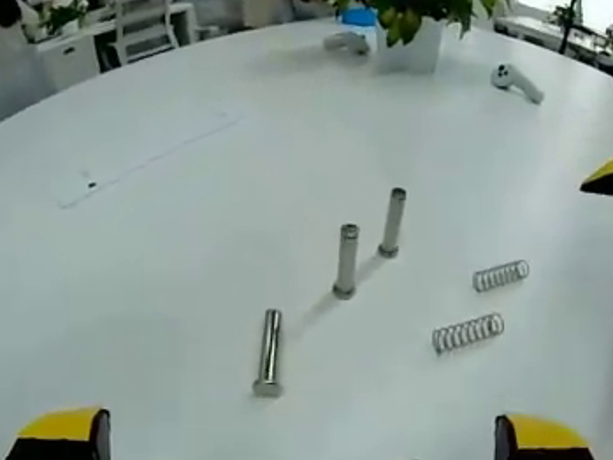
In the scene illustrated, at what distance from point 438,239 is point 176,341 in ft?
0.74

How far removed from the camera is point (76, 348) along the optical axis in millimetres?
223

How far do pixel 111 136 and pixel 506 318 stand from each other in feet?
1.83

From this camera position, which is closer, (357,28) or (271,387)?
(271,387)

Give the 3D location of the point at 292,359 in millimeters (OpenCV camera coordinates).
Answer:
(-9, 81, 224)

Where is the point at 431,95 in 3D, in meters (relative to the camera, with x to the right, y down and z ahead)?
(0.219, -0.240, 0.602)

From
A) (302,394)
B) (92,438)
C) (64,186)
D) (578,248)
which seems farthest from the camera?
(64,186)

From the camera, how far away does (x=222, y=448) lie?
0.18 m

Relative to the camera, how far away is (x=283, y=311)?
0.25 meters

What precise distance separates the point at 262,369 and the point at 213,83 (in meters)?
0.60

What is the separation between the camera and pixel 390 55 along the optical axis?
72.0cm

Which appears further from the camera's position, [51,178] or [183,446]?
[51,178]

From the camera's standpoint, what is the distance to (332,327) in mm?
242

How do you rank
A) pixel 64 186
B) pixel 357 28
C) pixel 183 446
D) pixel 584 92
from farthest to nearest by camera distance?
pixel 357 28, pixel 584 92, pixel 64 186, pixel 183 446

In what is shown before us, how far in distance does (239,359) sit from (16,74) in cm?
119.7

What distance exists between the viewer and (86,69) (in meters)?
2.30

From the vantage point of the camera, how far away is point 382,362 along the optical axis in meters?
0.22

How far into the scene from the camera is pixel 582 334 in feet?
0.73

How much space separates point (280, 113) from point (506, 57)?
3.036 feet

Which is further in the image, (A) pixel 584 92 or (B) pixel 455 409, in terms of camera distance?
(A) pixel 584 92

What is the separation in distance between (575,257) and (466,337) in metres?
0.17

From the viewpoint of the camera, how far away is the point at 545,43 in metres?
2.51

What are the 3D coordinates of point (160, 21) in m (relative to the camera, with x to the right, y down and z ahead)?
(-1.204, -1.732, 2.562)
